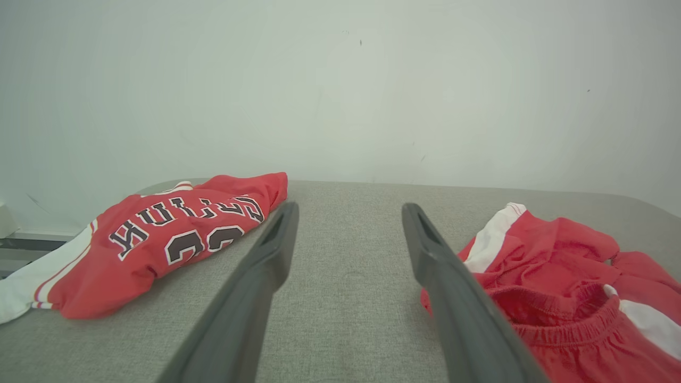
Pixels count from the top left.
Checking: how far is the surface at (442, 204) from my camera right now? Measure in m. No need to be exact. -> 0.41
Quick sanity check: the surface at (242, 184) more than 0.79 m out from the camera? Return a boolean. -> False
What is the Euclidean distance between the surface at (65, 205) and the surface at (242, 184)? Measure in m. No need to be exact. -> 0.67
